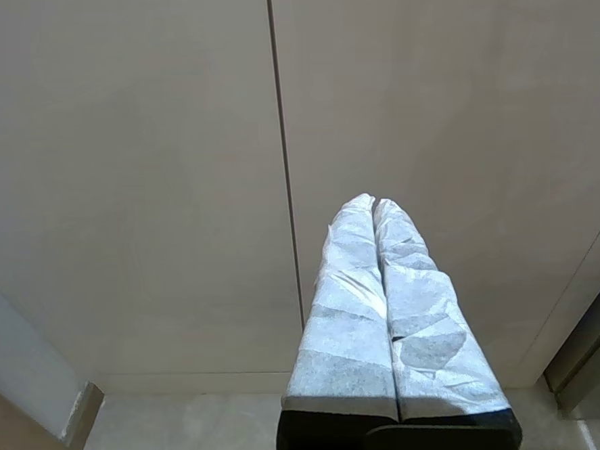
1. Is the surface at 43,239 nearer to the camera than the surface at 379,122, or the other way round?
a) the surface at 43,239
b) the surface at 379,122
b) the surface at 379,122
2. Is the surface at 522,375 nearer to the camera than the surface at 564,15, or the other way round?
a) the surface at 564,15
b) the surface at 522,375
a) the surface at 564,15
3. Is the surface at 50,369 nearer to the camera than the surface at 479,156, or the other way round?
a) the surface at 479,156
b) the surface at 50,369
a) the surface at 479,156
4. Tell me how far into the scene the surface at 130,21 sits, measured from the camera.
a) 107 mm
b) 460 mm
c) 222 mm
b) 460 mm
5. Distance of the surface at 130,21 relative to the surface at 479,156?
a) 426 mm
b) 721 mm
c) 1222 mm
a) 426 mm
